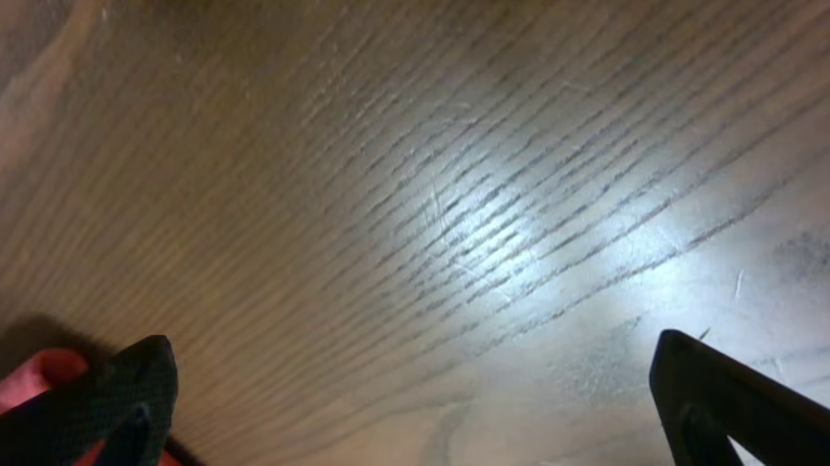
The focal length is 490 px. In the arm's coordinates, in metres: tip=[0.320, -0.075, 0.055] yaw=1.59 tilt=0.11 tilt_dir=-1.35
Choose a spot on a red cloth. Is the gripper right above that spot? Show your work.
Red cloth: at (54, 366)
Spot straight below the gripper: (433, 214)
Gap right in the picture ≈ -0.164 m
Gap up in the picture ≈ -0.086 m
Picture right, in the arm's axes = (cos(yaw), sin(yaw)) = (cos(1.59), sin(1.59)) = (-0.019, 1.000)
Picture up, in the arm's axes = (-sin(yaw), cos(yaw)) = (-1.000, -0.019)
Move = gap right · picture right + gap up · picture up = -0.164 · (-0.019, 1.000) + (-0.086) · (-1.000, -0.019) = (0.089, -0.162) m
Goal = tip + move = (0.320, -0.075) + (0.089, -0.162) = (0.409, -0.237) m
Distance to move = √(0.089² + (-0.162)²) = 0.185 m
Lined up (within 0.02 m)? 0.185 ≥ 0.02, so no
